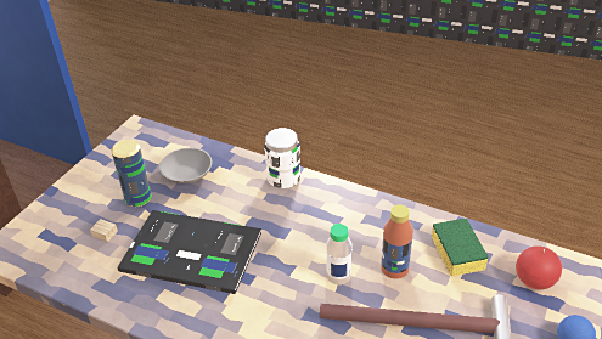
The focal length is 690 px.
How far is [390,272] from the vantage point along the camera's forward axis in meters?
1.19

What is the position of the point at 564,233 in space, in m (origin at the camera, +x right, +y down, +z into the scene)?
(0.973, 0.238, 2.521)

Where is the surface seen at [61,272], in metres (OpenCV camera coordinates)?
(-0.431, 0.186, 1.232)

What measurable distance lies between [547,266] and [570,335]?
12.6cm

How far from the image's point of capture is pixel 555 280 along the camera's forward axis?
1.13 metres

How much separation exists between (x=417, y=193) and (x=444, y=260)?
1512 mm

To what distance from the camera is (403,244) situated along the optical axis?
114.1 centimetres

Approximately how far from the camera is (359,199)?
1352mm

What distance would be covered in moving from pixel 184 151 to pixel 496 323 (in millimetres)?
725

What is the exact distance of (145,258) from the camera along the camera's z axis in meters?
1.24

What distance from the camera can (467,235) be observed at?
4.011 feet

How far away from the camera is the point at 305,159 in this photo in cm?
289.3

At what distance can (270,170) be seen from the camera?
1360 mm

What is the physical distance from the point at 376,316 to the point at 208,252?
1.089 ft
